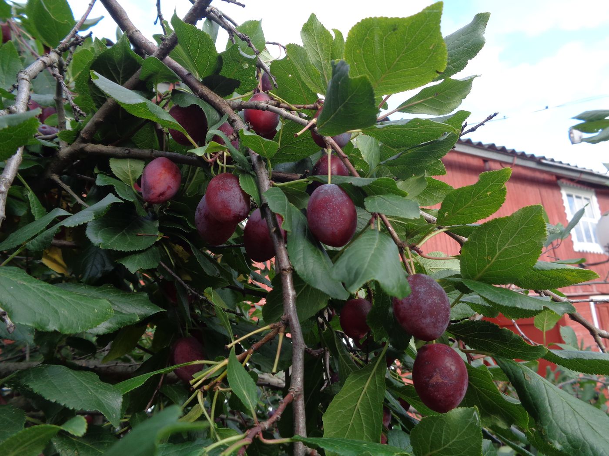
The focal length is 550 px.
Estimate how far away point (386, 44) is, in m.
0.297
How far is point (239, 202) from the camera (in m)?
0.340
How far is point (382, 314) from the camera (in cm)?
33.2
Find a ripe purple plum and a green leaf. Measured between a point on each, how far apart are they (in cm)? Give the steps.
Ripe purple plum: pixel (440, 377), depth ≈ 30.7 cm
Green leaf: pixel (516, 302), depth ≈ 30.3 cm
Gap across the image ≈ 6.0 cm
Depth gap = 30.7 - 30.3 = 0.4 cm
Total distance = √(gap across the image² + depth gap²) = √(6.0² + 0.4²) = 6.0 cm
